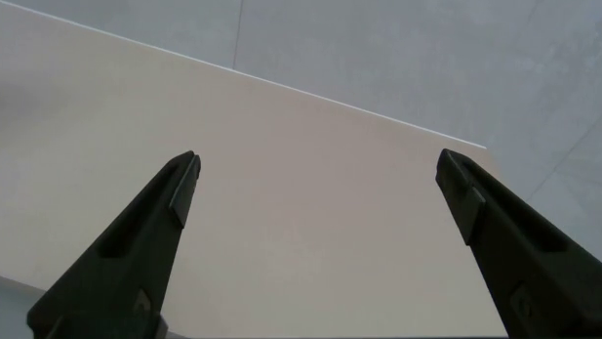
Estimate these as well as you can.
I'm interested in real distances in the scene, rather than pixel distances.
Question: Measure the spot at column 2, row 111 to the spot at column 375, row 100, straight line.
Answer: The distance is about 23.7in.

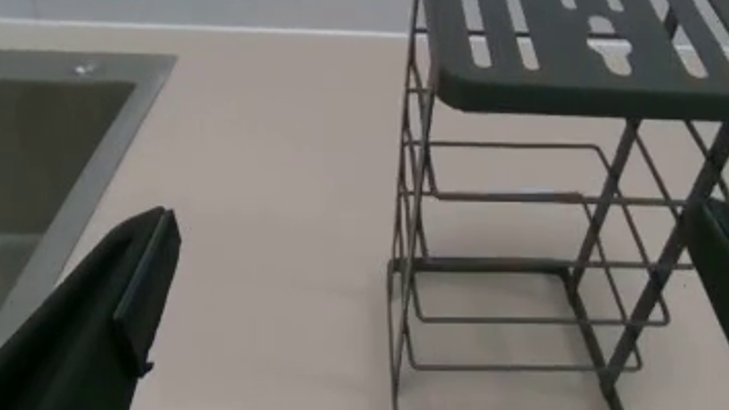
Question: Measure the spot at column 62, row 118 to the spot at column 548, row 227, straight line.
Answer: The distance is about 17.1in.

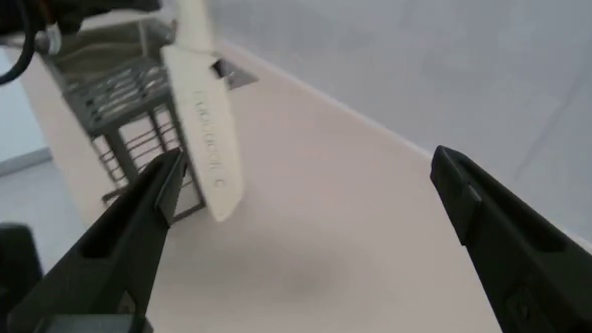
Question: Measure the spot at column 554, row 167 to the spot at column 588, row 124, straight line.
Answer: The distance is about 3.0in.

